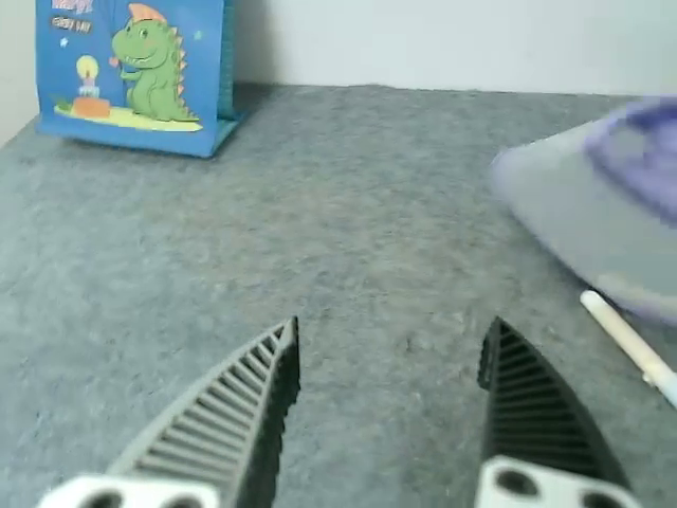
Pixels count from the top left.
between the pen @ (626, 341) and the paper bag @ (133, 74) which is further from camera
The paper bag
For this image, determine the depth of the spot at pixel (241, 393). [centimetres]
10.0 centimeters
Tell me the distance from the camera to the spot at pixel (293, 194). [centimetres]
41.6 centimeters
Tell me the distance from the viewpoint to the spot at pixel (162, 18). [centimetres]
42.8 centimeters
camera to the spot at pixel (199, 447) distance pls
[centimetres]
8.5 centimeters
Of the two, the spot at pixel (441, 272) and the spot at pixel (396, 128), which one is farther back?
The spot at pixel (396, 128)
